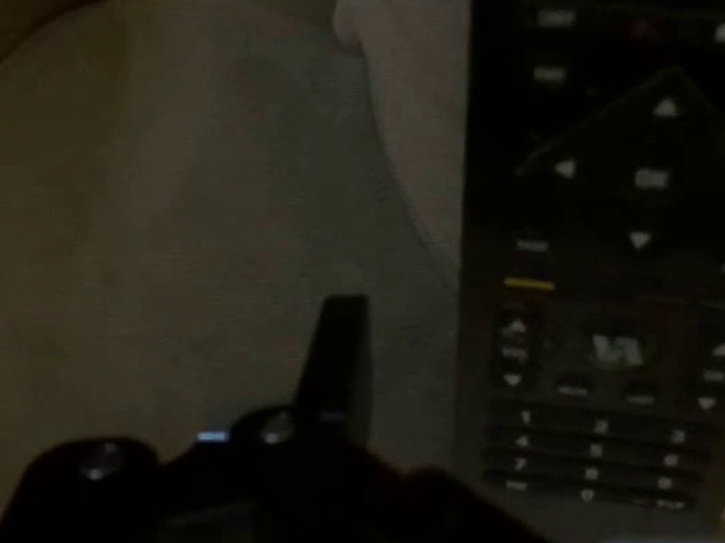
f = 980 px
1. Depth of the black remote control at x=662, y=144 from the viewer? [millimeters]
139
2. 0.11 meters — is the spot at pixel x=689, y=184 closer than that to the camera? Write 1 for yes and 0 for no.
0
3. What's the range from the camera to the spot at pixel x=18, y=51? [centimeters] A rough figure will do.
33
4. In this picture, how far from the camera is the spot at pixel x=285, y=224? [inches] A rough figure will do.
9
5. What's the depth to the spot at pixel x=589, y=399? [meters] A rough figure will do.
0.18
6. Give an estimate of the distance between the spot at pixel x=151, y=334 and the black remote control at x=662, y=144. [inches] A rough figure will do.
6
